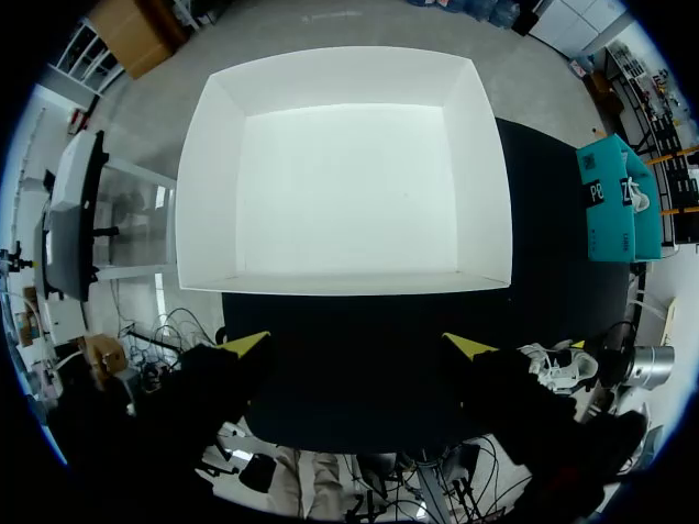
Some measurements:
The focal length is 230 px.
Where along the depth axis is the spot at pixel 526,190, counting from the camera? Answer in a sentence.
I'd say 34 cm.

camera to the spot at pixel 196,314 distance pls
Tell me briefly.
Around 118 cm.

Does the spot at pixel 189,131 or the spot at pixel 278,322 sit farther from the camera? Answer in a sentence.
The spot at pixel 278,322 is the farther one.

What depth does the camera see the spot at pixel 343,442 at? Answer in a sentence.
It's about 37 cm away.

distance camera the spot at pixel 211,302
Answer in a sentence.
I'd say 117 cm.

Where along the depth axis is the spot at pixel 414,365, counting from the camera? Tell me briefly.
Somewhere near 36 cm.

